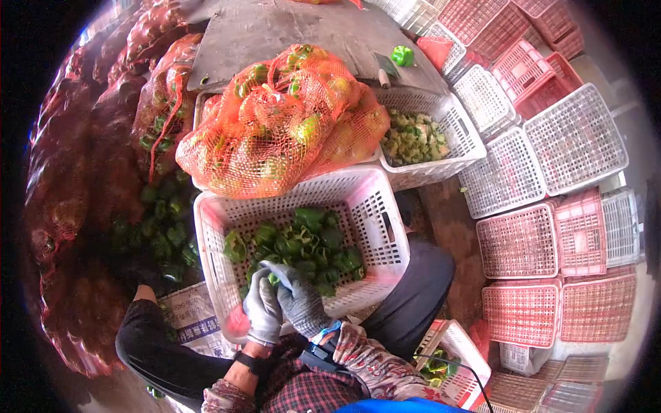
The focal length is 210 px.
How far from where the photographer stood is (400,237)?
1.987ft

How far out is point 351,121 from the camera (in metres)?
0.437

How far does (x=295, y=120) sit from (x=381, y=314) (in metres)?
0.450

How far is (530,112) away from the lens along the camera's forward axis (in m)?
0.655

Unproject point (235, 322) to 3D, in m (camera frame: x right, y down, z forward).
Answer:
(-0.290, 0.266, 0.495)

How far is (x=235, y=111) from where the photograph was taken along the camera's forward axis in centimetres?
35.2

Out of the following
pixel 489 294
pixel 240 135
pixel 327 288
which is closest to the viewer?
pixel 240 135

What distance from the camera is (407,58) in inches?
23.58

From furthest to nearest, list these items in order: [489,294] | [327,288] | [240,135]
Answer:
[489,294], [327,288], [240,135]

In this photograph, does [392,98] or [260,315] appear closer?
[260,315]

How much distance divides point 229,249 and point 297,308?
1.451ft

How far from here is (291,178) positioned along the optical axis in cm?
39.3

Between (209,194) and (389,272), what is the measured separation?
1.976 feet

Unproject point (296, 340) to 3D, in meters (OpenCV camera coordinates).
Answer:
(-0.103, 0.270, 0.445)

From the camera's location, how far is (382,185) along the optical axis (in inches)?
24.66

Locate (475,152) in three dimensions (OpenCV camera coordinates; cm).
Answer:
(59.6, -32.8, 74.5)

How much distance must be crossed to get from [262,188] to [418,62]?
2.864 ft

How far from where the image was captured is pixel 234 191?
37.6cm

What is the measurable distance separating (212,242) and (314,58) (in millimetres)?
586

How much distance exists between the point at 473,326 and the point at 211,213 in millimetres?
1303

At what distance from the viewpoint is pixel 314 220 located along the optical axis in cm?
76.3

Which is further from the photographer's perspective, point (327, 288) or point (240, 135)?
point (327, 288)
